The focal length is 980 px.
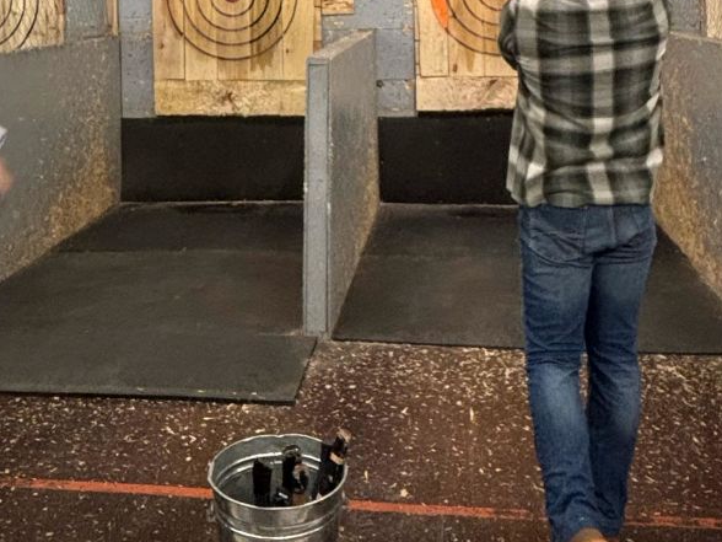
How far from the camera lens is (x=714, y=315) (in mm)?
3678

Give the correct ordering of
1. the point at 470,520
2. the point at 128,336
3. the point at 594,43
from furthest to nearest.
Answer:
the point at 128,336 > the point at 470,520 > the point at 594,43

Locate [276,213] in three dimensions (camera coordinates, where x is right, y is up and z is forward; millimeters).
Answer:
(-493, 338, 5680)

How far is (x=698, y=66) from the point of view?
4.23 metres

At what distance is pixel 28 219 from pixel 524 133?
3.29m

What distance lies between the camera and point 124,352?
11.0 ft

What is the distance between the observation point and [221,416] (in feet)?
9.34

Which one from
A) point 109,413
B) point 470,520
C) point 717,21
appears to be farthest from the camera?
point 717,21

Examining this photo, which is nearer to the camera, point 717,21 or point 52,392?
point 52,392

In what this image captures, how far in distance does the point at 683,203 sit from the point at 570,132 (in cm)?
302

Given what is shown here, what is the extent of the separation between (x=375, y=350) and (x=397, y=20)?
9.69 ft

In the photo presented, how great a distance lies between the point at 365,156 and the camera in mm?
4931

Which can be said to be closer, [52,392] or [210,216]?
[52,392]

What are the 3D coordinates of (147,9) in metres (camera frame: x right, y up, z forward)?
(-1.31, 1.60, 5.90)

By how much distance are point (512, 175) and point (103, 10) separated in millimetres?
4610

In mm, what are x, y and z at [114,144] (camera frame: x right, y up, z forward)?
(-1502, 771, 5875)

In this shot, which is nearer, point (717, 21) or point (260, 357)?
point (260, 357)

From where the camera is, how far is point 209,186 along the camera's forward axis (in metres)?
5.98

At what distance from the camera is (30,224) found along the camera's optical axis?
15.0ft

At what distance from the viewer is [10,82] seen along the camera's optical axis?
4344mm

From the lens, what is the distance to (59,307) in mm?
3865

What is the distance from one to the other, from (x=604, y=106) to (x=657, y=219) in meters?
3.68

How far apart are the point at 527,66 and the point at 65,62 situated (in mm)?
3786
